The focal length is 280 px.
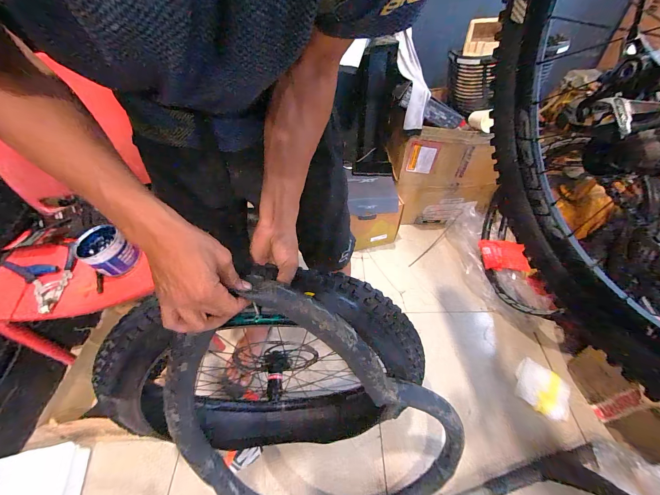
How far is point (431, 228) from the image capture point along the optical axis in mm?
1332

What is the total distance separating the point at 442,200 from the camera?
117.5cm

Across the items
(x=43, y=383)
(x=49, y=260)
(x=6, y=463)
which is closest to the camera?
(x=49, y=260)

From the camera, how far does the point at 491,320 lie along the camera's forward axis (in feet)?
3.476

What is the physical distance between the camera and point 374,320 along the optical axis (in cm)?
46.2

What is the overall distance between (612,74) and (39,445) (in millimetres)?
1440

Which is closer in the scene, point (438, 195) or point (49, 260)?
point (49, 260)

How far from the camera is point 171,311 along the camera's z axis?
32.5 centimetres

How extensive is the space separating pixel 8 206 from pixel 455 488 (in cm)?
151.1

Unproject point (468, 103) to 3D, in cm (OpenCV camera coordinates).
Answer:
(50.2, -52.1, 101.0)

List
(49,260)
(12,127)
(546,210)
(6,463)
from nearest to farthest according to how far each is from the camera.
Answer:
(12,127) → (546,210) → (49,260) → (6,463)

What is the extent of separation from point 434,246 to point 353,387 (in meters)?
0.761

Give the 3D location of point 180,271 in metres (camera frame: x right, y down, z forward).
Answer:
(-0.157, 0.025, 0.295)

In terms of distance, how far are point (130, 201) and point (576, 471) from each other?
117.3 centimetres

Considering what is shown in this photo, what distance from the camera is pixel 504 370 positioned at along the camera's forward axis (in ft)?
3.092

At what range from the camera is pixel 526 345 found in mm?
995

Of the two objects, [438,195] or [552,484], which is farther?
[438,195]

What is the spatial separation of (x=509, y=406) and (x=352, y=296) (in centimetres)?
80.5

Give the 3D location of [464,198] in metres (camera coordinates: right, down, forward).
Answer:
(0.624, -0.227, 1.294)

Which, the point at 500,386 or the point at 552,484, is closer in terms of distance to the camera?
the point at 552,484

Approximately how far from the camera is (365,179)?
1.122m

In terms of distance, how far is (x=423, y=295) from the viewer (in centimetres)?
115.1

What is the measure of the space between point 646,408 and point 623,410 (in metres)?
0.077
